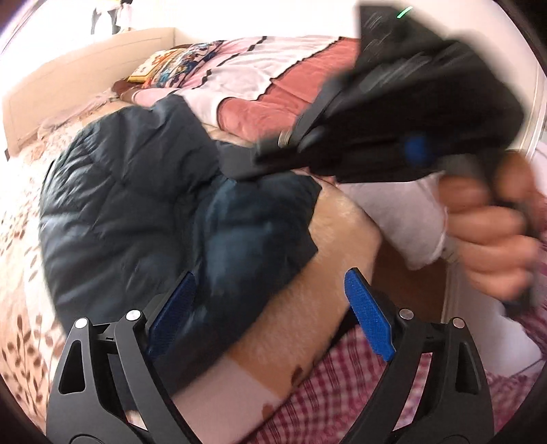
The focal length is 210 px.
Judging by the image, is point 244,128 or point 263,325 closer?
point 263,325

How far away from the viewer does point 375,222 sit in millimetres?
374

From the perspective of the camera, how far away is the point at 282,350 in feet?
0.68

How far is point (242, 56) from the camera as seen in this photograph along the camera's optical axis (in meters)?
0.73

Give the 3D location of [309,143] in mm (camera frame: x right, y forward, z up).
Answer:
(20, 94, 36)

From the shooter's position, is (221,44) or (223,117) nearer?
(223,117)

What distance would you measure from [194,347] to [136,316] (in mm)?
119

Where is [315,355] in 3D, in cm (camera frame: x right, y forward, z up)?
(5.6, 21.2, -16.7)

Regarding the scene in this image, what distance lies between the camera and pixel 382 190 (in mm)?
355

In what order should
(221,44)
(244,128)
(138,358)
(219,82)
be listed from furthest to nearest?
(221,44) → (219,82) → (244,128) → (138,358)

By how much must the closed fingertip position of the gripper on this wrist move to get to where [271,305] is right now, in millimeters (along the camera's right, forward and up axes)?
(3, 111, -72)

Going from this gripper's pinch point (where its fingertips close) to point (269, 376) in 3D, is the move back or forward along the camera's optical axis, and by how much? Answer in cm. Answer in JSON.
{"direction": "forward", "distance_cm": 5.4}

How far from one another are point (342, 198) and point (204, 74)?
856mm

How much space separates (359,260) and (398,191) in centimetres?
17.0

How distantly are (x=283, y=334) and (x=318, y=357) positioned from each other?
58mm

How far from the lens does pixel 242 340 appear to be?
207 mm

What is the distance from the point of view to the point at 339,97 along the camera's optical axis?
6.8 centimetres

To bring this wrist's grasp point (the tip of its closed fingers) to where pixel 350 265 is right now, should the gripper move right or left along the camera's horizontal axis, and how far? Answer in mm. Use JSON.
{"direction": "right", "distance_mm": 125}

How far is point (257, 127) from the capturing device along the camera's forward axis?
0.47 metres

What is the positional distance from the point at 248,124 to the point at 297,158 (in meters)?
0.43

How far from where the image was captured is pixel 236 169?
4.50 inches

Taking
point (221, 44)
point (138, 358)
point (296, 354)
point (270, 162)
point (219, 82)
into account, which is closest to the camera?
point (138, 358)

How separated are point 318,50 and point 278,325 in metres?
0.94

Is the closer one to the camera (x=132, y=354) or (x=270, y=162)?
(x=132, y=354)

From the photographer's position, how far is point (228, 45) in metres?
0.85

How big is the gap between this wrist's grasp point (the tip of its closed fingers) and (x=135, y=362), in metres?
0.10

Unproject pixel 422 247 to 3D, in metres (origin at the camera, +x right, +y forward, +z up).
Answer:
(0.327, 0.356, -0.061)
